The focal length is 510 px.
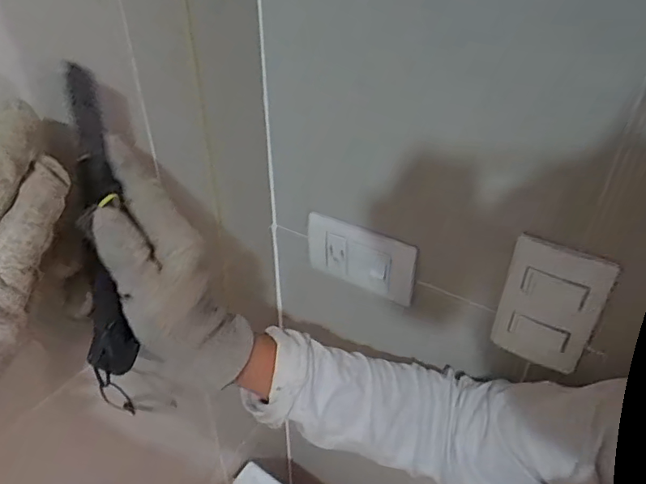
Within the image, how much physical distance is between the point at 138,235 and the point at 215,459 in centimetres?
44.2

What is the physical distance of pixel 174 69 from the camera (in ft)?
1.186

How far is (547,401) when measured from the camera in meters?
0.372

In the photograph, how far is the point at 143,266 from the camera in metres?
0.312

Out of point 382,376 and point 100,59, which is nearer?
point 100,59

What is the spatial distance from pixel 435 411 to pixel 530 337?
0.097 m

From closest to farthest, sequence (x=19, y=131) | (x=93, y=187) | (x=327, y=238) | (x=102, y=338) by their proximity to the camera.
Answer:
1. (x=19, y=131)
2. (x=93, y=187)
3. (x=102, y=338)
4. (x=327, y=238)

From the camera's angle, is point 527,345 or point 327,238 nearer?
point 527,345

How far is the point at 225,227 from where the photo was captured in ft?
1.562

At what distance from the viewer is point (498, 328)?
1.385 feet

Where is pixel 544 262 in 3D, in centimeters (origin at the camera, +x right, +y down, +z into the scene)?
(16.0, 1.5, 36.6)

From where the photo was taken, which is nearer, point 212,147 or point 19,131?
point 19,131

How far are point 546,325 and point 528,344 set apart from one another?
0.090ft

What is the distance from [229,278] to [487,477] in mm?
287

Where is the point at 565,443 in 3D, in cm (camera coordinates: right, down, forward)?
(16.6, 13.8, 34.6)

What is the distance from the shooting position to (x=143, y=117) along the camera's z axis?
356 millimetres

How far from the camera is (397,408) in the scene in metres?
0.408

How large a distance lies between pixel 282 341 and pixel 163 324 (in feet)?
0.332

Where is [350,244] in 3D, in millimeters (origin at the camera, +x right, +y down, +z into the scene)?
(26, 2, 474)

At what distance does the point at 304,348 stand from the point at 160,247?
0.138 m

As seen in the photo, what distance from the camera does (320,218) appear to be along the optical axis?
0.481m

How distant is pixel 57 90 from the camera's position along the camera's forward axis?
0.934 feet

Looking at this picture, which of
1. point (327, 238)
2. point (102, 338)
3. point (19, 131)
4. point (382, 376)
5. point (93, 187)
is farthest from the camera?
point (327, 238)
